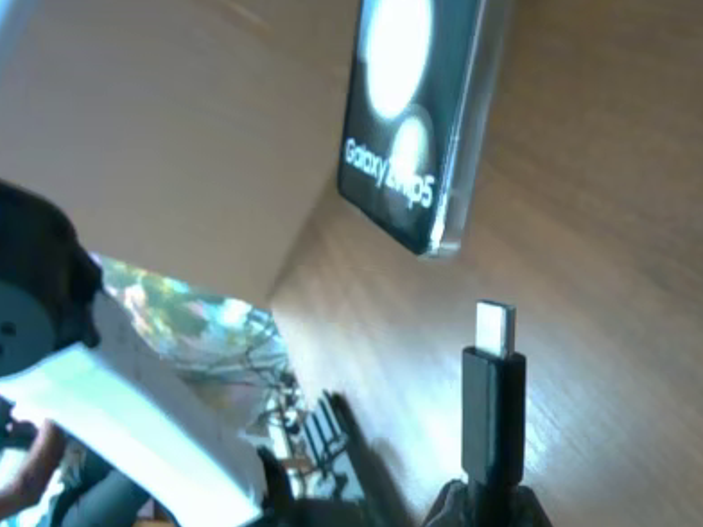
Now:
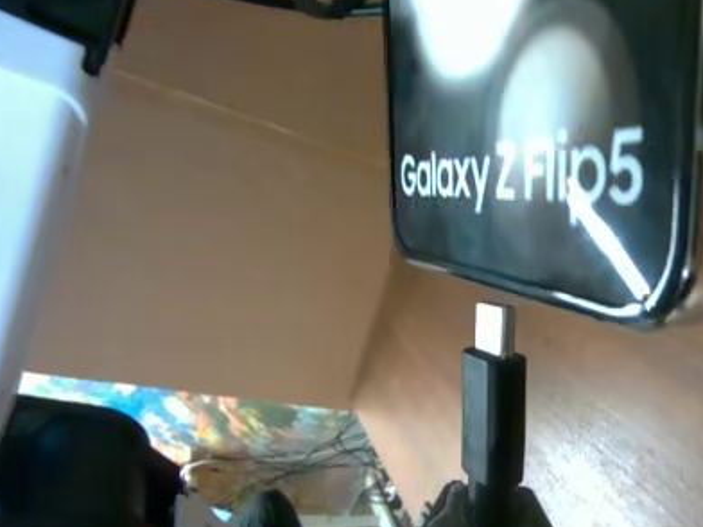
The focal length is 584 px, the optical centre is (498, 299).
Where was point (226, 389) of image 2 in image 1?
[148, 263]
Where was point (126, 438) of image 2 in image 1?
[56, 230]
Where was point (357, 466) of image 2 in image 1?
[262, 388]
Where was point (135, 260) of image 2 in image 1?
[69, 113]
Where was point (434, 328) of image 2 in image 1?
[362, 238]
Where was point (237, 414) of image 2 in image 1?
[143, 313]
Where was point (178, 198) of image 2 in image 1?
[126, 59]
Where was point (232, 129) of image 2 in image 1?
[193, 2]
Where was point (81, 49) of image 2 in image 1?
out of view
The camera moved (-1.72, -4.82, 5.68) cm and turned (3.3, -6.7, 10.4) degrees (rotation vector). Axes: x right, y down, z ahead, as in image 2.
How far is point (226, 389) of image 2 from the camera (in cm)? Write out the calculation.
Same point in image 1: (148, 263)
Lens distortion: small
Without the rotation = (148, 263) rotated by (-3.3, 6.7, -10.4) degrees = (237, 352)
Parallax in y = 352 - 389 = -37 px
Pixels from centre = 352 - 299 = 53 px
Depth = (focal length * move down - pixels from centre * move ahead) / parallax = (584 * (-4.82) - 53 * 5.68) / (-37) = (-2814.88 - 301.04) / (-37) = -3115.92 / (-37) = 84.2 cm
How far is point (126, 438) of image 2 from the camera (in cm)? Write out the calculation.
Same point in image 1: (56, 230)
Lens distortion: small
Without the rotation = (56, 230) rotated by (-3.3, 6.7, -10.4) degrees = (154, 336)
Parallax in y = 336 - 438 = -102 px
Pixels from centre = 336 - 299 = 37 px
Depth = (focal length * move down - pixels from centre * move ahead) / parallax = (584 * (-4.82) - 37 * 5.68) / (-102) = (-2814.88 - 210.16) / (-102) = -3025.04 / (-102) = 29.7 cm
